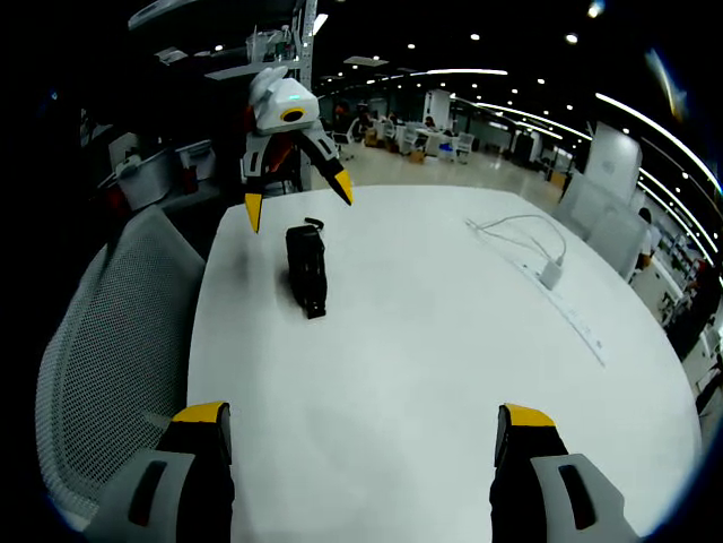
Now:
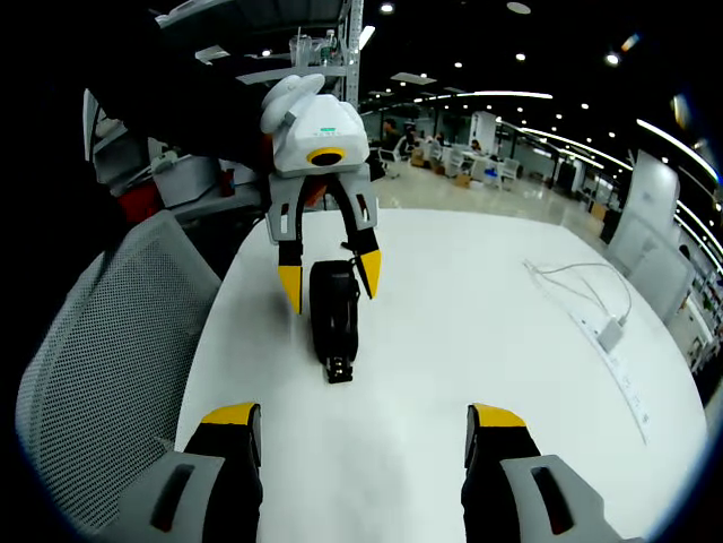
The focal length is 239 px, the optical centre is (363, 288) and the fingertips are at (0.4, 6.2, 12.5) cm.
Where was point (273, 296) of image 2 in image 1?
[254, 266]
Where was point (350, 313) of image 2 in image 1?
[319, 262]
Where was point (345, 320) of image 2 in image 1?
[316, 266]
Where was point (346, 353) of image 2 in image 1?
[319, 293]
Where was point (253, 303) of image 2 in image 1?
[237, 273]
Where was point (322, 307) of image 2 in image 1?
[298, 259]
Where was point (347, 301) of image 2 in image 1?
[316, 253]
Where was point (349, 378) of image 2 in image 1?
[323, 312]
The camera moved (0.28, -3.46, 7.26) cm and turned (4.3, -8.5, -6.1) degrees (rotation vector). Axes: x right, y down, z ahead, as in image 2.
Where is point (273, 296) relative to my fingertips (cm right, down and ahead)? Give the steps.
Same point in image 1: (254, 266)
Lens distortion: too large to triangulate
Depth: about 31.7 cm
Right of the camera: about -12.5 cm
Down from the camera: about 1.2 cm
Offset = (right, down, depth) - fingertips = (-12.5, 1.2, 31.7) - (0.4, 6.2, 12.5) = (-12.9, -5.0, 19.2) cm
Between the fingers? no
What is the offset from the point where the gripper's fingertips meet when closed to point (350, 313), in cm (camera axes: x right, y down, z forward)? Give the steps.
Same point in image 1: (319, 262)
Lens distortion: small
Without the rotation = (319, 262) rotated by (-4.3, 8.5, 6.1) degrees = (357, 278)
Parallax in y = 278 - 313 = -35 px
Pixels from centre = 278 - 288 = -10 px
Depth = (focal length * move down - pixels from centre * move ahead) / parallax = (239 * (-3.46) - (-10) * 7.26) / (-35) = (-826.94 - (-72.6)) / (-35) = -754.34 / (-35) = 21.6 cm
Right of the camera = (x - centre x) * depth / focal length = (350 - 363) * 21.6 / 239 = -1.2 cm
Down from the camera = (y - centre y) * depth / focal length = (313 - 288) * 21.6 / 239 = 2.3 cm
Offset = (right, down, depth) - fingertips = (-1.2, 2.3, 21.6) - (0.4, 6.2, 12.5) = (-1.6, -3.9, 9.1) cm
Between the fingers? no
